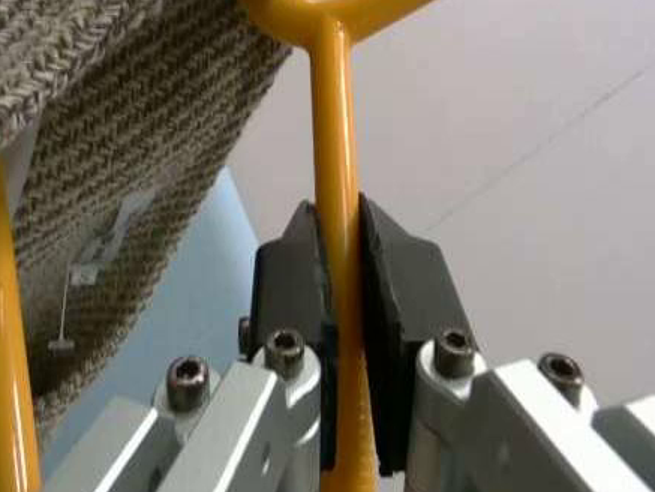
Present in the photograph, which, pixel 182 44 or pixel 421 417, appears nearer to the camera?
pixel 421 417

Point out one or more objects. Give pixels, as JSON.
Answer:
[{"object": "yellow hanger", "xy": [334, 131]}]

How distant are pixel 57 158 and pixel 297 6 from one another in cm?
7.7

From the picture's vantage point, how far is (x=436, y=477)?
0.092m

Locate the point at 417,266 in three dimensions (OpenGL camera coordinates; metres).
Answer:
(0.020, -0.003, -0.110)

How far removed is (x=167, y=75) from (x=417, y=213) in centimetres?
51.4

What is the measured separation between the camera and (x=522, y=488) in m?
0.073

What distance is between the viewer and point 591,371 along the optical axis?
58.1 centimetres

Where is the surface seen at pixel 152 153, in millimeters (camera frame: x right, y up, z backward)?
(-56, 22, -150)

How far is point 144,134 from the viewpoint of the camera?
14.6 cm

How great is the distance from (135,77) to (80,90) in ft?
0.052

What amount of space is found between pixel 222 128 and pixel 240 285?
0.458 metres

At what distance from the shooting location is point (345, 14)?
0.136 metres

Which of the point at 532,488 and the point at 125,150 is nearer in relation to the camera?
the point at 532,488

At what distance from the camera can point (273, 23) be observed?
141 mm

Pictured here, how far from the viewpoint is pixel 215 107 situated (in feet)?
0.513

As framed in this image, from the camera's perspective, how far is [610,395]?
57.8 cm
